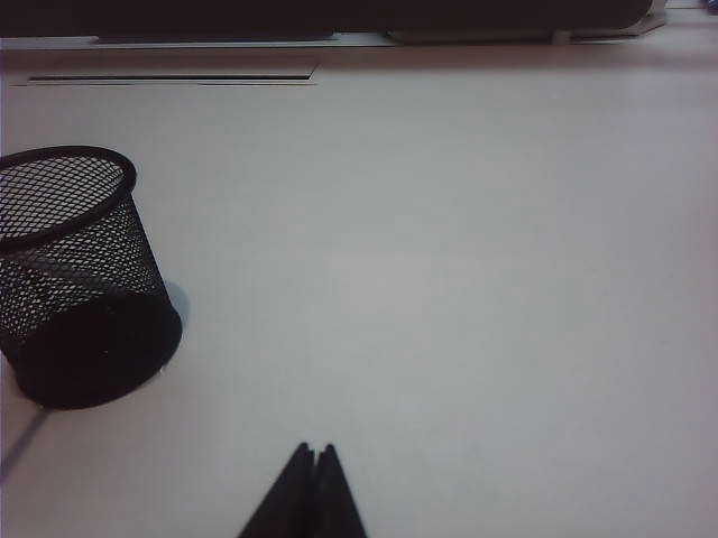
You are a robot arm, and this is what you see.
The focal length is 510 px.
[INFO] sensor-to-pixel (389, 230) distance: 0.362 meters.
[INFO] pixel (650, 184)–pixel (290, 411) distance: 0.328 meters.
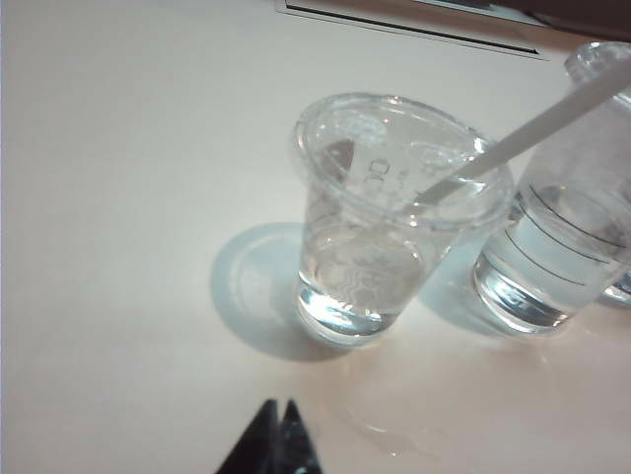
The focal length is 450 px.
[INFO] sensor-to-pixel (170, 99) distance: 0.378 meters.
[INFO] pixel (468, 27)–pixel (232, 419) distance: 0.684 meters.
